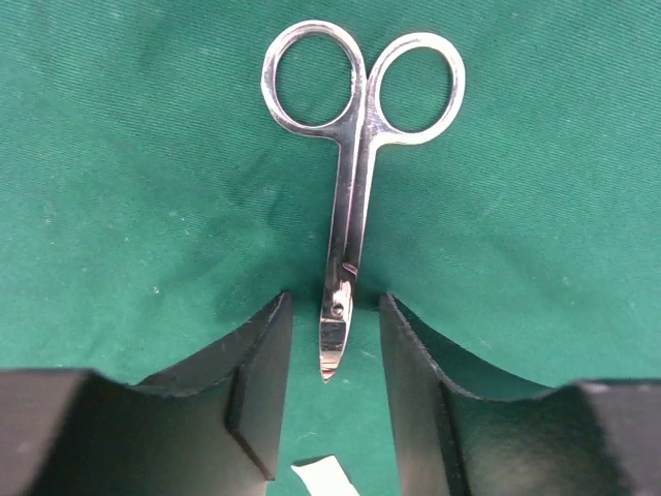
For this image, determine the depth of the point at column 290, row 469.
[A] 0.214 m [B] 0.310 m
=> A
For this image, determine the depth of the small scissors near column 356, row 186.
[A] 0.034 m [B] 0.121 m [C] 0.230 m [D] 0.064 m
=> B
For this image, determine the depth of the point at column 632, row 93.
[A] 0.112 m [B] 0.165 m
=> A
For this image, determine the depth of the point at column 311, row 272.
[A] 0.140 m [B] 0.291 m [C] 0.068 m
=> A
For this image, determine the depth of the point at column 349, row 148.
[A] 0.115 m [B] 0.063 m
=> A
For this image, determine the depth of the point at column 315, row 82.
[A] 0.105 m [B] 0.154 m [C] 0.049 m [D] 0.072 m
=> A
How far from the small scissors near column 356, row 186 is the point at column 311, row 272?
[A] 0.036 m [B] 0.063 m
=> A
